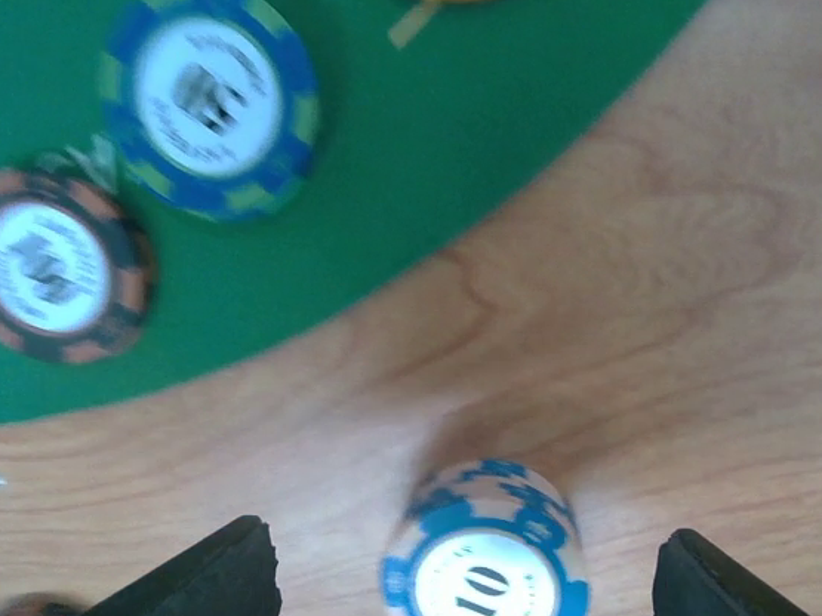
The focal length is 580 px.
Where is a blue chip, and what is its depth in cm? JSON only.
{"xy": [208, 79], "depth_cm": 10.4}
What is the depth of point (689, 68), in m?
0.108
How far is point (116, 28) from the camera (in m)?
0.112
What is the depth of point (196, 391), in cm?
13.1
